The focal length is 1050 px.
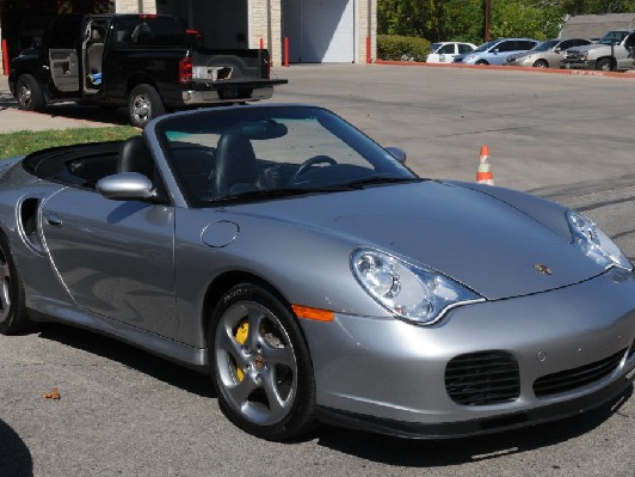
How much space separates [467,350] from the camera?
160 inches

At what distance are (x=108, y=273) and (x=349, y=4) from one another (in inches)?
1659

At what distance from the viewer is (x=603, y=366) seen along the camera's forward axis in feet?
14.5

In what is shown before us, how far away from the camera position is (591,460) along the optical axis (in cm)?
438

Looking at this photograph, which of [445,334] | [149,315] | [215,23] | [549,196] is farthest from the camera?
[215,23]

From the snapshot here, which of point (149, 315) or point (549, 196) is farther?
point (549, 196)

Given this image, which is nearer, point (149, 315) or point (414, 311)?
point (414, 311)

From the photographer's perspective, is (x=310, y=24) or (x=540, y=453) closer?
(x=540, y=453)

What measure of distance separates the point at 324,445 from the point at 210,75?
14131mm

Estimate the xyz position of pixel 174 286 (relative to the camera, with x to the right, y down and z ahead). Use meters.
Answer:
(-0.67, 0.22, 4.95)

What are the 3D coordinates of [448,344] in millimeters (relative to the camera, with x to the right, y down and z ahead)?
(503, 409, 4057)

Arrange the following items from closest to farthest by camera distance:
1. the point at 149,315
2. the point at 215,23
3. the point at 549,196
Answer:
the point at 149,315 < the point at 549,196 < the point at 215,23

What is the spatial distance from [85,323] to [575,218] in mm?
2636

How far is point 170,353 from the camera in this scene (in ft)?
16.7

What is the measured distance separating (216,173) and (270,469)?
5.36 ft

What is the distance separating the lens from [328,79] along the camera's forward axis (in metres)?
32.6

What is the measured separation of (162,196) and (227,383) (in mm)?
1022

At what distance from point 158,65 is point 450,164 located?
5.86m

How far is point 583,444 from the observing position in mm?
4560

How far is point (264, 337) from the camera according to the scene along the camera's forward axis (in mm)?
4619

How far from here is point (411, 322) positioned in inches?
162

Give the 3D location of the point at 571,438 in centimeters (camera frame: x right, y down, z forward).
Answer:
(111, 87, 462)

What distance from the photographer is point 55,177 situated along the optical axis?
6.14 meters
